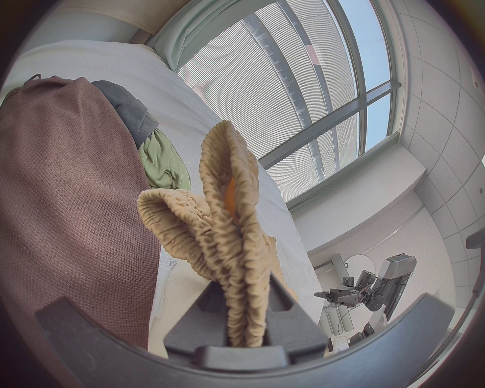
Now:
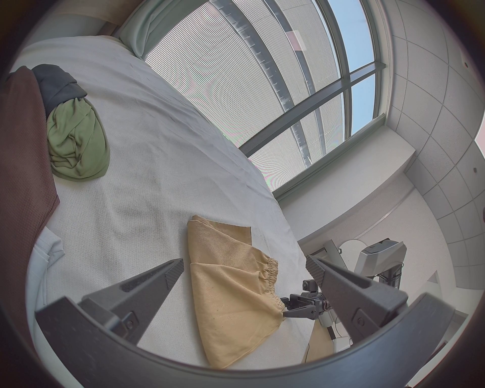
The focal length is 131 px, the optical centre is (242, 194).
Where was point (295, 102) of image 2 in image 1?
[312, 119]
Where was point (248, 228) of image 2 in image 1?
[274, 238]
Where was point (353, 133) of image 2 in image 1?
[367, 150]
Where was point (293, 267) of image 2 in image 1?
[304, 274]
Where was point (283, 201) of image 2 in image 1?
[294, 213]
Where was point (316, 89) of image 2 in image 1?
[333, 106]
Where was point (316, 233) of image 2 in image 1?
[324, 245]
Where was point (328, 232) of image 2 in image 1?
[336, 246]
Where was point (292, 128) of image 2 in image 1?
[308, 143]
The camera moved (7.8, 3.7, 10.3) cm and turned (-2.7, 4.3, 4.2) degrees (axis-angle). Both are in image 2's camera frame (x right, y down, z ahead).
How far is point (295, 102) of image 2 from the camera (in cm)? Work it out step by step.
Match in image 1: (312, 119)
Lens distortion: too large to triangulate
Depth ≈ 121.7 cm
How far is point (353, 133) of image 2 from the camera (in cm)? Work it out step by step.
Match in image 1: (367, 150)
Lens distortion: too large to triangulate
Depth ≈ 173.5 cm
